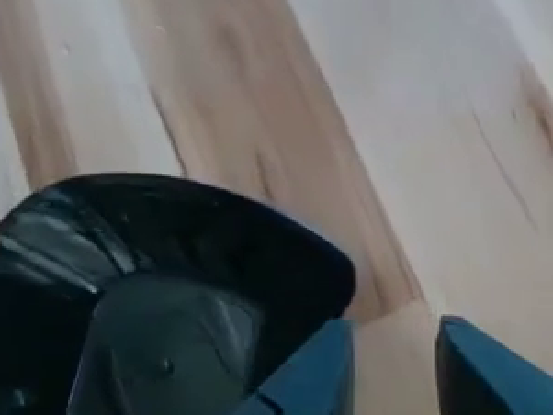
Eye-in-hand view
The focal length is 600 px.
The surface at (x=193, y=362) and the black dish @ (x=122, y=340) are 17 millimetres apart.
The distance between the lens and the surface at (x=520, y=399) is 69 millimetres.
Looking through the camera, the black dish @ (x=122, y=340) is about 137 millimetres away.
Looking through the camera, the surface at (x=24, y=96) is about 183 millimetres away.
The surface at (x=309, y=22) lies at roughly 154 millimetres from the camera.
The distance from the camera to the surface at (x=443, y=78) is 138 millimetres.
